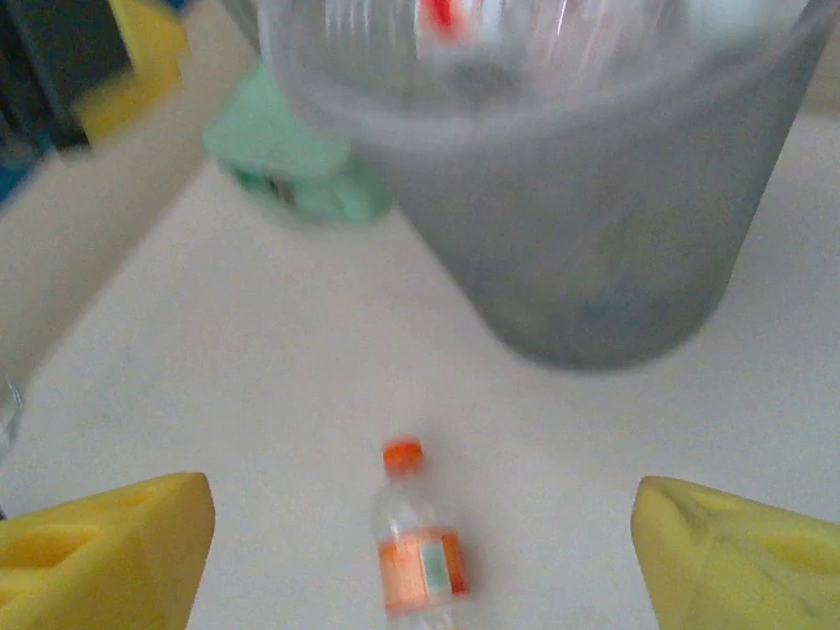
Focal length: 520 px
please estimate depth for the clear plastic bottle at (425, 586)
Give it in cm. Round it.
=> 32 cm, roughly.
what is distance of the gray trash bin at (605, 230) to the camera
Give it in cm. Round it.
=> The camera is 23 cm from the gray trash bin at (605, 230).
